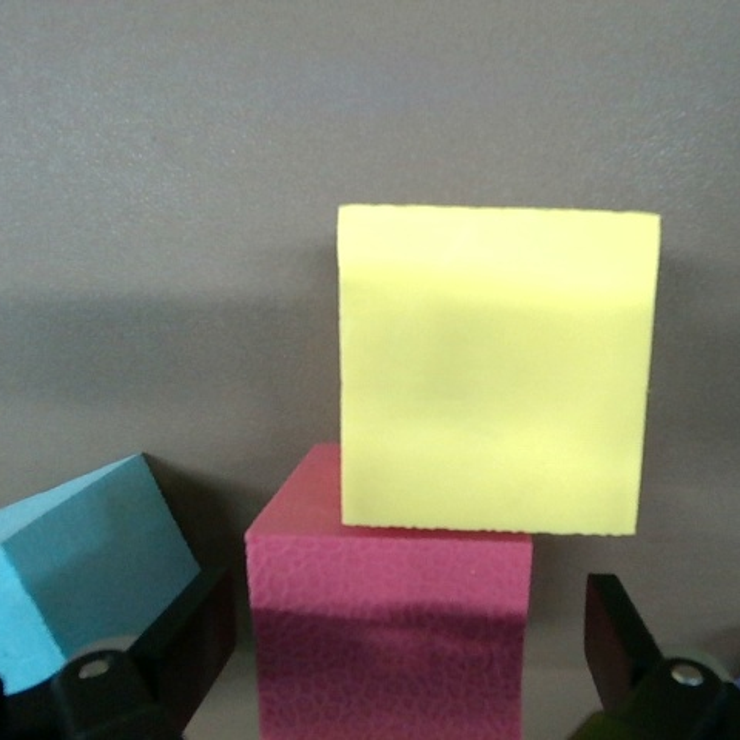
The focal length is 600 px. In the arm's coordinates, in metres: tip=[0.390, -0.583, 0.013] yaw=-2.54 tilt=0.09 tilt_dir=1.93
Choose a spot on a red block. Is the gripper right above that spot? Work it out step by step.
Red block: at (390, 631)
Where the gripper would land: (411, 602)
Error right in the image ≈ -0.001 m
Error up in the image ≈ 0.016 m, after correcting for the viewing angle (in raw pixels, the point is below the landing spot)
Image right, in the arm's axes = (cos(yaw), sin(yaw)) = (cos(-2.54), sin(-2.54)) = (-0.824, -0.566)
Image up, in the arm's axes = (-sin(yaw), cos(yaw)) = (0.566, -0.824)
Move = error right × image right + error up × image up = -0.001 × (-0.824, -0.566) + 0.016 × (0.566, -0.824) = (0.010, -0.013) m
Target = tip + move = (0.390, -0.583) + (0.010, -0.013) = (0.400, -0.596) m
Distance to move = √(0.010² + (-0.013)²) = 0.016 m
Lined up (within 0.02 m)? 0.016 < 0.02, so yes
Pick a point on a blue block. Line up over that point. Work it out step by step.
Blue block: at (68, 569)
Where the gripper would land: (411, 602)
Error right in the image ≈ -0.078 m
Error up in the image ≈ 0.022 m
Image right, in the arm's axes = (cos(yaw), sin(yaw)) = (cos(-2.54), sin(-2.54)) = (-0.824, -0.566)
Image up, in the arm's axes = (-sin(yaw), cos(yaw)) = (0.566, -0.824)
Move = error right × image right + error up × image up = -0.078 × (-0.824, -0.566) + 0.022 × (0.566, -0.824) = (0.077, 0.026) m
Target = tip + move = (0.390, -0.583) + (0.077, 0.026) = (0.467, -0.557) m
Distance to move = √(0.077² + 0.026²) = 0.081 m
Lined up before the move (within 0.02 m)? 0.081 ≥ 0.02, so no
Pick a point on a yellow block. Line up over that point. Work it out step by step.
Yellow block: at (497, 324)
Where the gripper would land: (411, 602)
Error right in the image ≈ 0.021 m
Error up in the image ≈ 0.080 m
Image right, in the arm's axes = (cos(yaw), sin(yaw)) = (cos(-2.54), sin(-2.54)) = (-0.824, -0.566)
Image up, in the arm's axes = (-sin(yaw), cos(yaw)) = (0.566, -0.824)
Move = error right × image right + error up × image up = 0.021 × (-0.824, -0.566) + 0.080 × (0.566, -0.824) = (0.028, -0.078) m
Target = tip + move = (0.390, -0.583) + (0.028, -0.078) = (0.418, -0.661) m
Distance to move = √(0.028² + (-0.078)²) = 0.083 m
Lined up before the move (within 0.02 m)? 0.083 ≥ 0.02, so no
